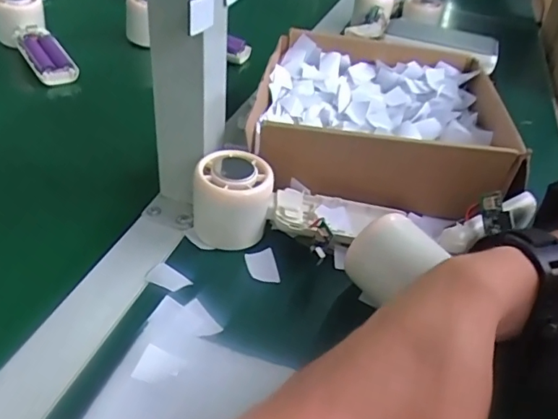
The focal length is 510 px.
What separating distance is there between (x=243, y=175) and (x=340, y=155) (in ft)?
0.288

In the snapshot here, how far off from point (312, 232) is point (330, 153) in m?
0.072

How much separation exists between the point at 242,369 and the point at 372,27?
568mm

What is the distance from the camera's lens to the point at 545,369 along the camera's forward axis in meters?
0.221

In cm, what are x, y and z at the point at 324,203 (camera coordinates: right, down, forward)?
(3.5, -0.5, 40.1)

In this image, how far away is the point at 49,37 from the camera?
1.946 ft

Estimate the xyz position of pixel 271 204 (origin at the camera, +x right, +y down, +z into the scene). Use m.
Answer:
(-0.006, -0.004, 0.374)

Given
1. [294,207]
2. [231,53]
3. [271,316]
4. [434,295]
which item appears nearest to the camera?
[434,295]

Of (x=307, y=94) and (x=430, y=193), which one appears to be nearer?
(x=430, y=193)

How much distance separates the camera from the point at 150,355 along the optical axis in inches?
11.27

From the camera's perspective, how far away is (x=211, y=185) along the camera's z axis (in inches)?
13.75

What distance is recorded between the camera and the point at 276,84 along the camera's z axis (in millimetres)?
489

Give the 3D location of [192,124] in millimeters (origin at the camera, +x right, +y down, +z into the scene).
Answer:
(-63, -62, 373)

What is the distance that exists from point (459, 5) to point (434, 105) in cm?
40.1

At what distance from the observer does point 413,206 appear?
0.447 m

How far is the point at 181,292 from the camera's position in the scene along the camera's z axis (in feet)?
1.113

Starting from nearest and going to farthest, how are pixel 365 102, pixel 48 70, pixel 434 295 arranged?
1. pixel 434 295
2. pixel 365 102
3. pixel 48 70

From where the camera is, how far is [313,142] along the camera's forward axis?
39.5cm

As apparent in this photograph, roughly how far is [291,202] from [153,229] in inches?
4.19

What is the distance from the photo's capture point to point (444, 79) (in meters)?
0.526

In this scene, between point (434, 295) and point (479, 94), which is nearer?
point (434, 295)

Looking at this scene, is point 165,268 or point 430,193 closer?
point 165,268

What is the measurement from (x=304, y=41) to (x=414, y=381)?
410 mm
